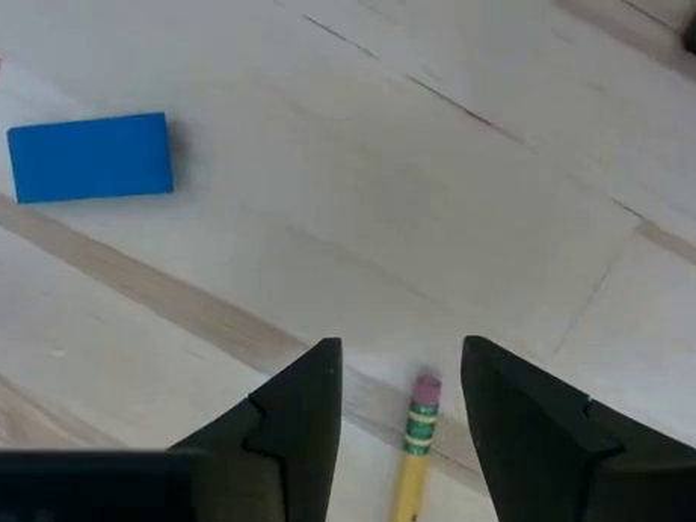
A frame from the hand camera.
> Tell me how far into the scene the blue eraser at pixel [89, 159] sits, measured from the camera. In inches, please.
Maybe 5.2 inches.
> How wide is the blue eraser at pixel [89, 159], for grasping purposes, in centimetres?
It measures about 2.1 centimetres.
